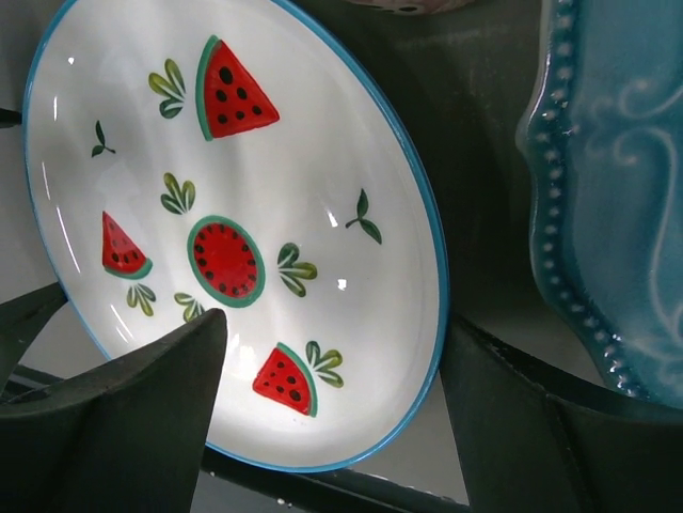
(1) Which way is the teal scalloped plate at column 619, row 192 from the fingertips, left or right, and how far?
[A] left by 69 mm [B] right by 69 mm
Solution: [B] right by 69 mm
